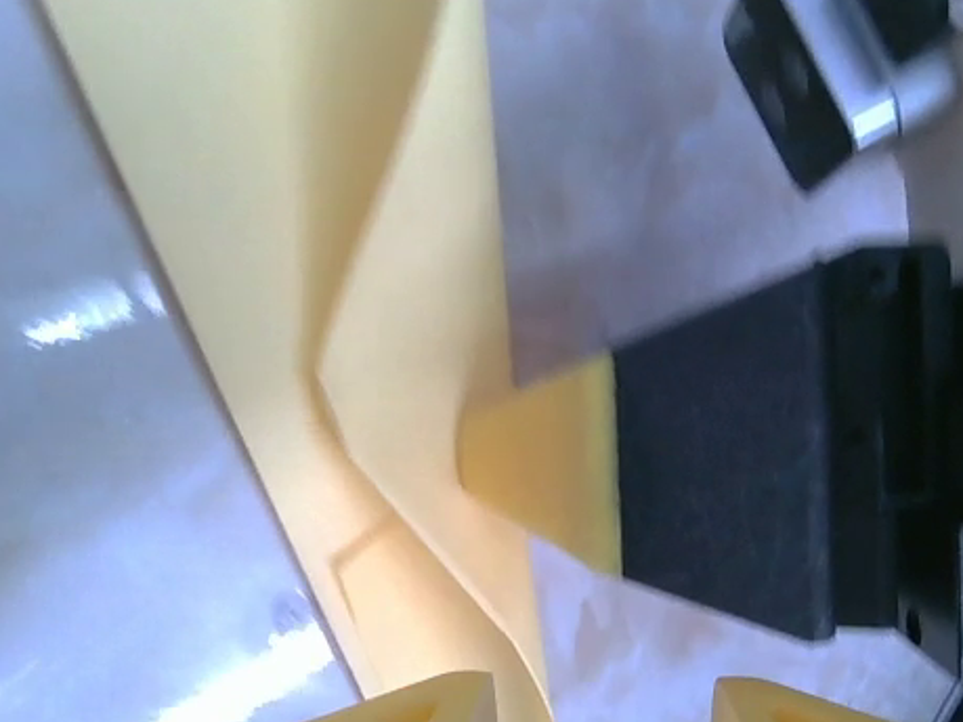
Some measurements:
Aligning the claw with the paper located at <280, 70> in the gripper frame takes 2.1 in to the left and 2.5 in up.
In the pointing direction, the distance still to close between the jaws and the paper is 2.9 in.
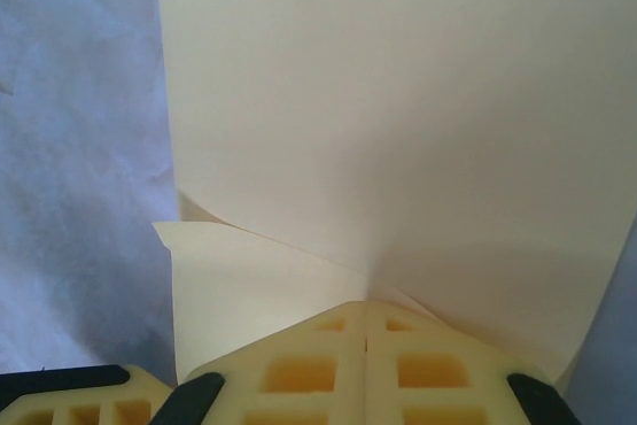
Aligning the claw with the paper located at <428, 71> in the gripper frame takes 0.4 in to the right and 2.1 in up.
